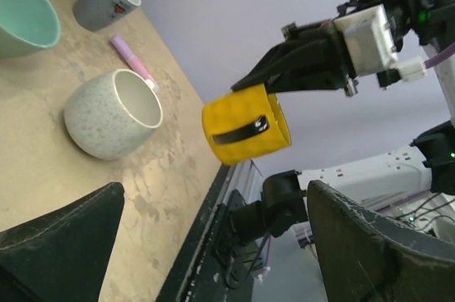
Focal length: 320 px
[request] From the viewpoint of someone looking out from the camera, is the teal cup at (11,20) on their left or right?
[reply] Left
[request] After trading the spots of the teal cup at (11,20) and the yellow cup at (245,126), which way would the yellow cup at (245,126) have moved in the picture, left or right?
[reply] Left
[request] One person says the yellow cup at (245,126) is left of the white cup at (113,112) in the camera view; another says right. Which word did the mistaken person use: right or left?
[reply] Left
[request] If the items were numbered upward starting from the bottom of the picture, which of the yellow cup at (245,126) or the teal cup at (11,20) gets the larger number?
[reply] The teal cup
